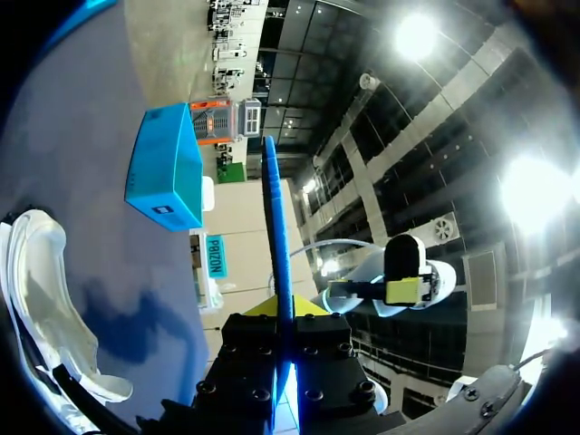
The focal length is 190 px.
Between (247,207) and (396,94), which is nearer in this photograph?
(247,207)

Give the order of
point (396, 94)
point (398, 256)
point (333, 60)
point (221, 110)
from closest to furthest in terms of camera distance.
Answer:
point (398, 256), point (221, 110), point (396, 94), point (333, 60)

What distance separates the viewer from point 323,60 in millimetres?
5399

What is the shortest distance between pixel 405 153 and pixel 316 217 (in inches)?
203.78

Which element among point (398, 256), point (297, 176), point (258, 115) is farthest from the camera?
point (297, 176)

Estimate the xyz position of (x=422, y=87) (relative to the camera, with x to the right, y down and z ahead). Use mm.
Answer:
(3953, -3963, 3498)

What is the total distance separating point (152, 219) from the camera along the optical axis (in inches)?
19.40

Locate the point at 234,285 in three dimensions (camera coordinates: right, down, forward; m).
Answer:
(-0.649, 0.755, 2.157)

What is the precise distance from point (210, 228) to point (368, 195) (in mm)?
5698

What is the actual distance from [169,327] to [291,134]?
9.57m

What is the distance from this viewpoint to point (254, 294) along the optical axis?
7.104 ft

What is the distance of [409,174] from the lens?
5253mm

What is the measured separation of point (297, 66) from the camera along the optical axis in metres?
5.61

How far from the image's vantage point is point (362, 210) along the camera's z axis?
23.346 ft

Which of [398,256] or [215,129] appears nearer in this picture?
[398,256]

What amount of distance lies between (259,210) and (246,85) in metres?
6.21

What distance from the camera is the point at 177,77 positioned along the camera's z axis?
2.25 metres

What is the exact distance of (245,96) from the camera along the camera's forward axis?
6340 mm

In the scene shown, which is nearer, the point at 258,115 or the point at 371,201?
the point at 258,115

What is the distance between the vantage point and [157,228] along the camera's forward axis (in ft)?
1.74

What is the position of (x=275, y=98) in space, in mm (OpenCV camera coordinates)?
(-558, -5251, 6895)

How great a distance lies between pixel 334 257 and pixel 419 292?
25.548 ft

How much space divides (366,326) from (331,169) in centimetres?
732.3
